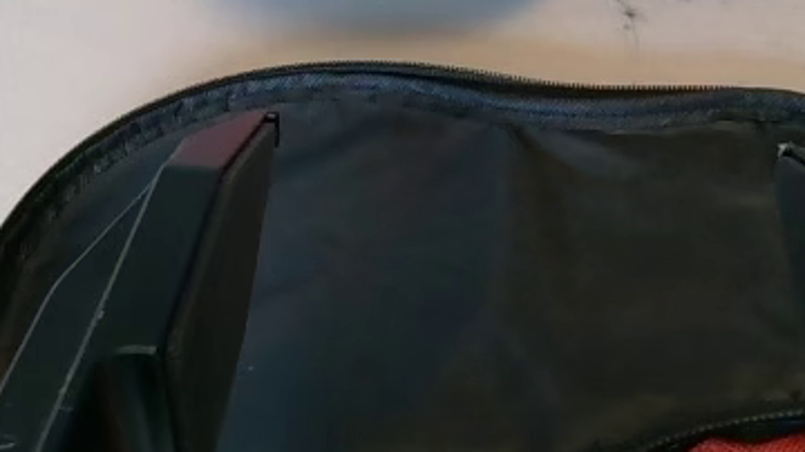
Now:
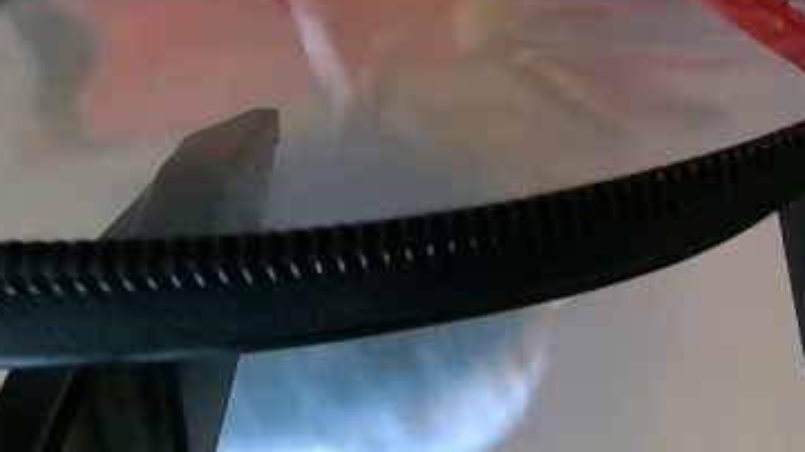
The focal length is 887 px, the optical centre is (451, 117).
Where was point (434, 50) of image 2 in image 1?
out of view
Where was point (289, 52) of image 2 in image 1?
out of view
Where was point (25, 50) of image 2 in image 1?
out of view
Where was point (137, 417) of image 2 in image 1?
on the gripper
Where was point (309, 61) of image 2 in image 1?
out of view
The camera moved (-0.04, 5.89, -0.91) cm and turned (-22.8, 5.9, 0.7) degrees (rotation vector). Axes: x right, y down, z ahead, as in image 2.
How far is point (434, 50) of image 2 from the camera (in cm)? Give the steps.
In image 1: out of view, so can't triangulate
Estimated depth ≈ 21.4 cm
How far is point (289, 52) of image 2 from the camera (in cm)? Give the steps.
In image 1: out of view, so can't triangulate
Estimated depth ≈ 21.2 cm
